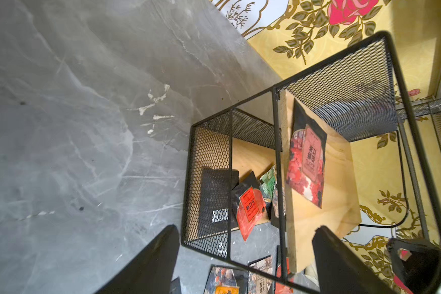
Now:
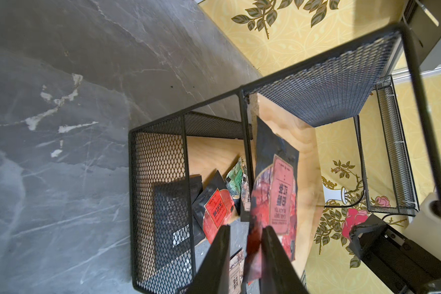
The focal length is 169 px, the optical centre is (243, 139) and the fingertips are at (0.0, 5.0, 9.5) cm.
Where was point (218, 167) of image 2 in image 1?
[253, 169]
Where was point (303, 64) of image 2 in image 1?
[317, 65]
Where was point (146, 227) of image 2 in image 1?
[195, 199]
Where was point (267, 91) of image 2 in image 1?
[294, 90]
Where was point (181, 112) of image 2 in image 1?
[230, 108]
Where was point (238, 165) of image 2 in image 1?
[272, 171]
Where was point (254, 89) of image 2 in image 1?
[283, 86]
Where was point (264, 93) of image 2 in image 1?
[291, 91]
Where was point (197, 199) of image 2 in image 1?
[233, 189]
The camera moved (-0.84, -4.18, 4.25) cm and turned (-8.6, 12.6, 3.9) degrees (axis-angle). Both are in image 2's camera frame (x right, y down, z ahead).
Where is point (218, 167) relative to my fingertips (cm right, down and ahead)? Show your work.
Match in image 1: (253, 169)
Lens distortion: small
Corrected for the turn = (253, 169) rotated by (8.6, -12.6, -3.9) degrees = (217, 144)
Parallax in y = 144 - 167 = -23 px
Pixels from centre = 144 - 139 = 5 px
Depth = (focal length * move down - pixels from centre * move ahead) / parallax = (169 * (-4.18) - 5 * 4.25) / (-23) = (-706.42 - 21.25) / (-23) = -727.67 / (-23) = 31.6 cm
Right of the camera ~ -4.7 cm
Down from the camera ~ 5.0 cm
Offset = (right, down, depth) - fingertips = (-4.7, 5.0, 31.6) - (0.0, 5.0, 9.5) = (-4.7, 0.0, 22.1) cm
Between the fingers? no
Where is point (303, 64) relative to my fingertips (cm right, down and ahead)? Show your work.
Match in image 1: (317, 65)
Lens distortion: small, but non-square pixels can throw off triangulation
Estimated depth ~ 9.9 cm
Right of the camera ~ 3.5 cm
Down from the camera ~ -4.1 cm
Offset = (right, down, depth) - fingertips = (3.5, -4.1, 9.9) - (0.0, 5.0, 9.5) = (3.5, -9.1, 0.4) cm
Between the fingers? no
